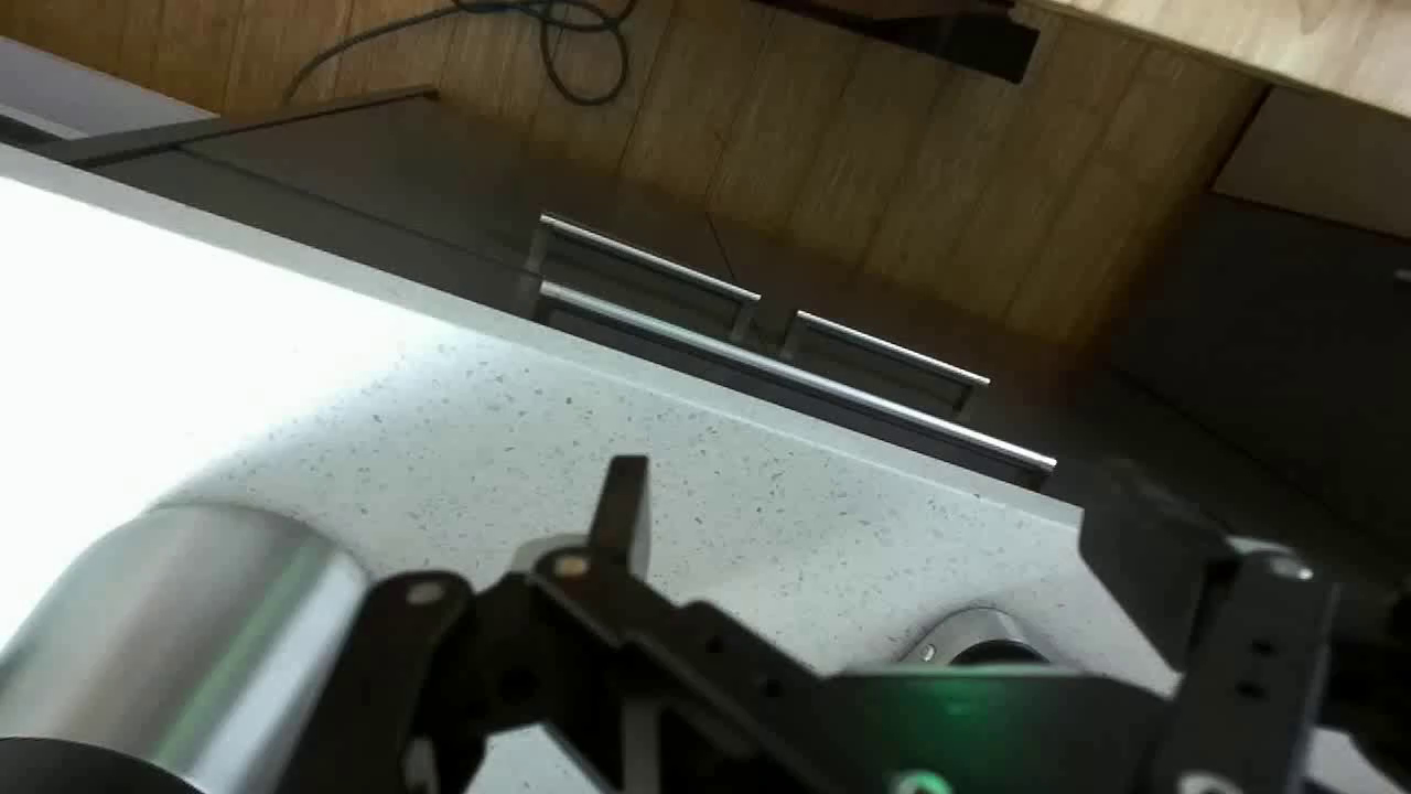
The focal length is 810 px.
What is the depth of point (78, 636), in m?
0.30
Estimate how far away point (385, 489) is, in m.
0.39
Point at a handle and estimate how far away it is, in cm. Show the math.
Pixel: (933, 426)
Endpoints: (539, 289), (1052, 471)
Apparent size = √((1052 − 539)² + (471 − 289)²) = 544 px
True size ≈ 32.6 cm
Distance from the camera = focal length × true size ÷ apparent size = 810 × 32.6 ÷ 544 = 48.5 cm
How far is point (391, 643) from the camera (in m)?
0.10
